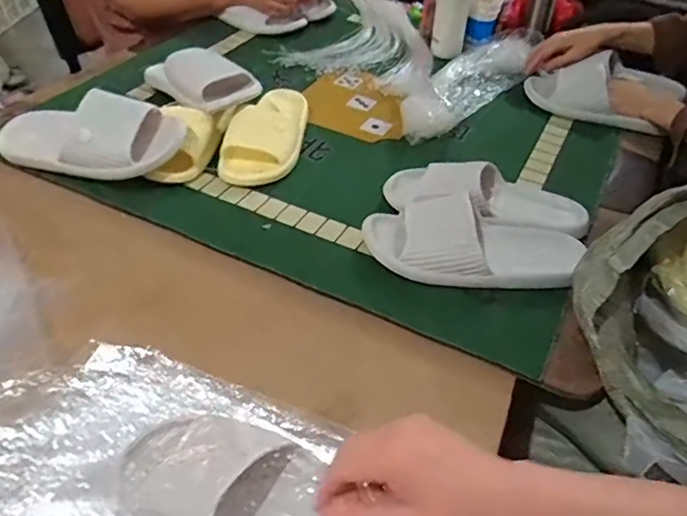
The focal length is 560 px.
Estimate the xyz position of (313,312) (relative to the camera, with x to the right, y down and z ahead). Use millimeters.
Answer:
(-36, 68, 685)

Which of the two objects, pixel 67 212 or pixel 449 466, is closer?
pixel 449 466

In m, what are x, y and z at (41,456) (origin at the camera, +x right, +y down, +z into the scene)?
(-0.272, 0.180, 0.521)

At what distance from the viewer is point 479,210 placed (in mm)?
711

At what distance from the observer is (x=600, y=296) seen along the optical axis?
22.83 inches

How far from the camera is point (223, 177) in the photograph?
81.1 centimetres

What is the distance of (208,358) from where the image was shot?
713 millimetres

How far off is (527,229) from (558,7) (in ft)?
2.358

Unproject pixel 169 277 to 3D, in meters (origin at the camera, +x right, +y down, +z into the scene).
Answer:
(-0.214, 0.024, 0.704)

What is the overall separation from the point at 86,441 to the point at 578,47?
99.8cm

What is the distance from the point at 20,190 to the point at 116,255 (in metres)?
0.189

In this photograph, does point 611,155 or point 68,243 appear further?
point 611,155

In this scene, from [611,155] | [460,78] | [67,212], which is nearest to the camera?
[67,212]

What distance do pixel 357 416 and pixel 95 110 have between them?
20.97 inches

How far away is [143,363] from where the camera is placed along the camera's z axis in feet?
1.931

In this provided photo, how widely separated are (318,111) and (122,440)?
63.0 cm

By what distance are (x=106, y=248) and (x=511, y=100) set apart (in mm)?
710

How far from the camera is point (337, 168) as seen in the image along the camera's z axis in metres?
0.894

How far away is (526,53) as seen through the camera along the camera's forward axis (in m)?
1.055

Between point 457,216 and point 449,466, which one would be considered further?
point 457,216

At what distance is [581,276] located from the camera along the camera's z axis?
1.970ft

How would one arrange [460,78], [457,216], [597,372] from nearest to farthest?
[597,372] → [457,216] → [460,78]

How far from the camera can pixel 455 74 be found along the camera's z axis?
3.366 feet
